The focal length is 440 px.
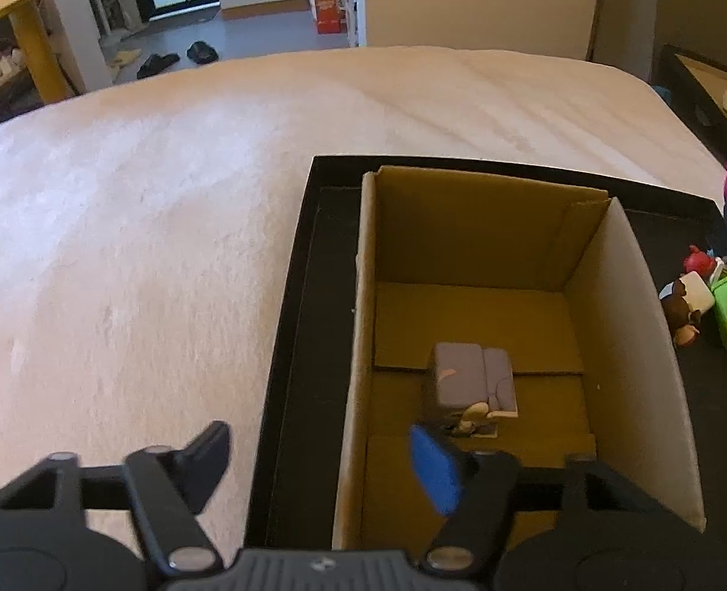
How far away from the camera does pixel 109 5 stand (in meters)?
2.202

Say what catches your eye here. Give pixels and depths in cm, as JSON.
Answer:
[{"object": "round yellow table", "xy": [31, 7], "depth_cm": 62.9}, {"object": "open cardboard box", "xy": [481, 262], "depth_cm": 28.2}, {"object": "shallow black tray", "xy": [309, 309], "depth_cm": 30.1}]

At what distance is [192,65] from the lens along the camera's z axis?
5.829ft

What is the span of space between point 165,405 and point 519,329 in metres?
0.237

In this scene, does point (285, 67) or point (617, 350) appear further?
point (285, 67)

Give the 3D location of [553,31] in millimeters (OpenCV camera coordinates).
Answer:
(758, -1030, 1384)

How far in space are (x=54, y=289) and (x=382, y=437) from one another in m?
0.313

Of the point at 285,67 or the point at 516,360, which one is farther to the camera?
the point at 285,67

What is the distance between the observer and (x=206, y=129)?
484mm

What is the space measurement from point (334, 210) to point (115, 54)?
2.557m

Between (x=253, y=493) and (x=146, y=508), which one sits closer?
(x=146, y=508)

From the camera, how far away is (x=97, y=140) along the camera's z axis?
1.646ft

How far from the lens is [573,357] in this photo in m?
0.266

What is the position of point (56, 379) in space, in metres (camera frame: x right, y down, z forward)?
(-0.229, 0.060, 0.269)

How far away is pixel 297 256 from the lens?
310mm

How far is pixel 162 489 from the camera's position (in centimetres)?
7.3

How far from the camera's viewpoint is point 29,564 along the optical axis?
1.66 inches

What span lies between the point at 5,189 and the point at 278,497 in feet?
1.875
